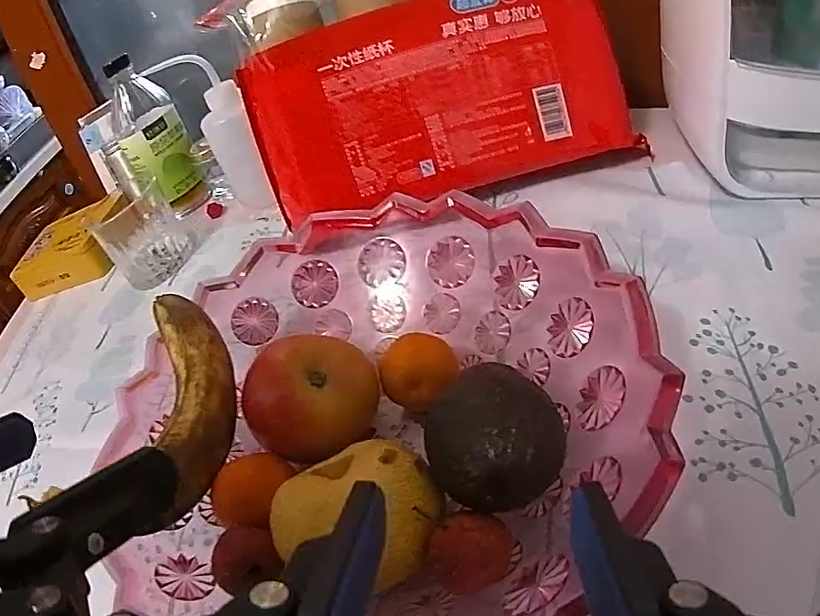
- estimated width of the red fruit at [472, 547]: 3 cm
- the fruit bowl at [519, 292] depth (from camera): 27 cm
